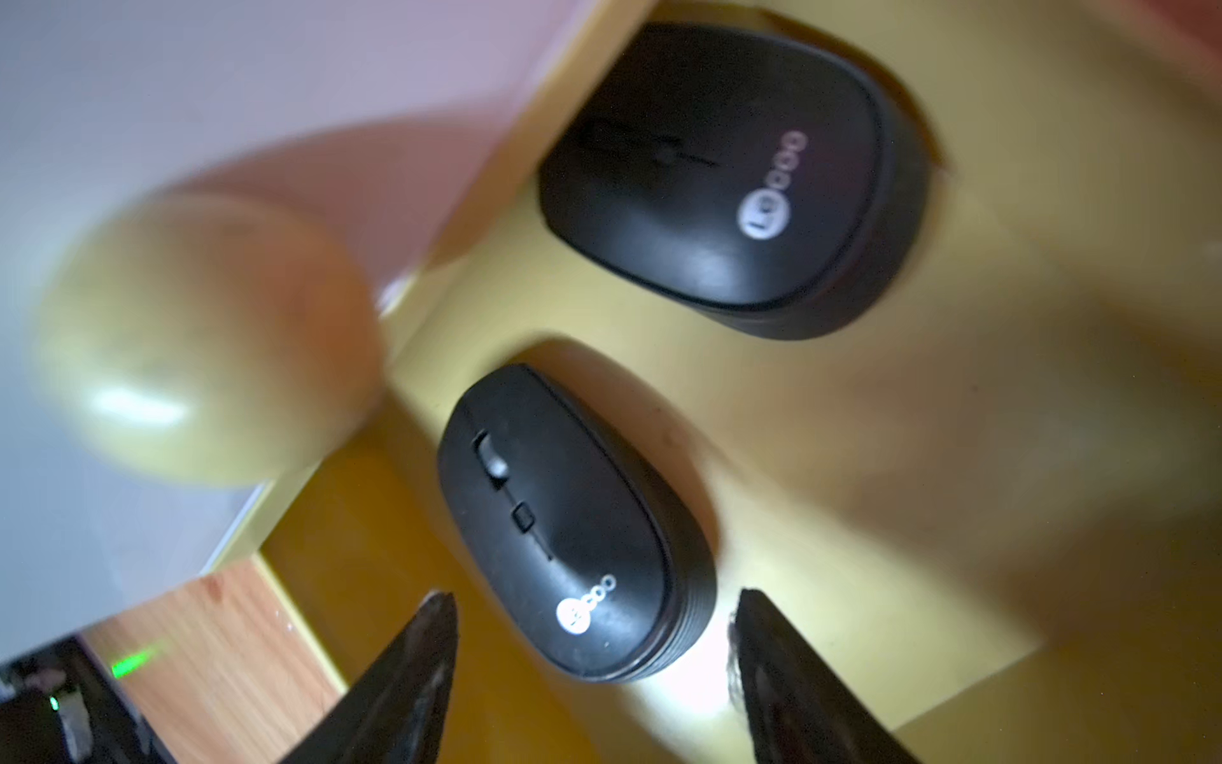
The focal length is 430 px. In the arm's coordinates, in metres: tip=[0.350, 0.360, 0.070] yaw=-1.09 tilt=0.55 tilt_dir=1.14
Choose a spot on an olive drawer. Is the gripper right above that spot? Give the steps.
Olive drawer: at (860, 431)
Spot straight below the gripper: (631, 573)
Offset right in the image ≈ 0.058 m
Offset up in the image ≈ 0.036 m
Image right, in the arm's axes = (cos(yaw), sin(yaw)) = (cos(-1.09), sin(-1.09)) = (0.462, -0.887)
Image up, in the arm's axes = (-sin(yaw), cos(yaw)) = (0.887, 0.462)
Move = offset right × image right + offset up × image up = 0.058 × (0.462, -0.887) + 0.036 × (0.887, 0.462) = (0.059, -0.035) m
New position = tip + move = (0.350, 0.360) + (0.059, -0.035) = (0.409, 0.325) m
Distance to move = √(0.059² + (-0.035)²) = 0.069 m
Lined up (within 0.02 m)? 0.069 ≥ 0.02, so no
